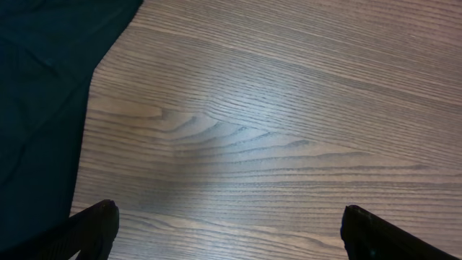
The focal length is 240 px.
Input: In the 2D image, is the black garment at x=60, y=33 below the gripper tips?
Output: No.
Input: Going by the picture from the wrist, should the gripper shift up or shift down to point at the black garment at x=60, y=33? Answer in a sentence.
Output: Head up to aim at the black garment at x=60, y=33.
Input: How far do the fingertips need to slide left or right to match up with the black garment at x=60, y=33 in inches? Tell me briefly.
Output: Close to 7.2 inches to the left.
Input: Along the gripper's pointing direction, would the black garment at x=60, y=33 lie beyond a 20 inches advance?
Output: No
